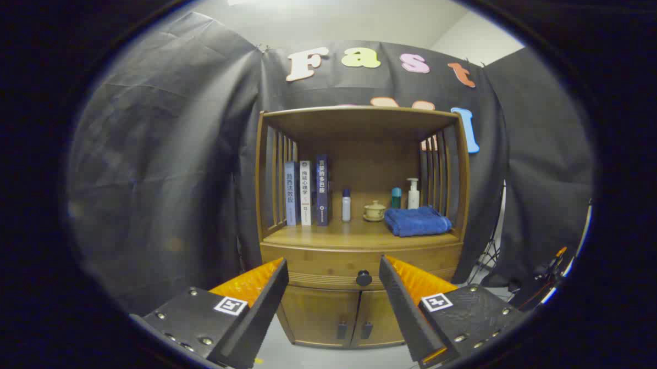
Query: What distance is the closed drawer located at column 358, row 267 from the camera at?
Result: About 14.8 inches.
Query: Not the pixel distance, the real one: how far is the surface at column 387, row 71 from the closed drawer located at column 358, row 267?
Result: About 39.8 inches.
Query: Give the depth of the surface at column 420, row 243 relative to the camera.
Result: About 14.8 inches.
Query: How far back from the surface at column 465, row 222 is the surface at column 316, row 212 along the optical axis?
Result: About 11.5 inches.
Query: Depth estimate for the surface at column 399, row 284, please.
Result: About 3.5 inches.
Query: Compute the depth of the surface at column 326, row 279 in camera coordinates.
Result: About 15.1 inches.
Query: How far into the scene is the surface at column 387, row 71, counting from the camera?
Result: About 28.8 inches.
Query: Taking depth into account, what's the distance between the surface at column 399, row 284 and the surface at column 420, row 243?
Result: About 13.8 inches.
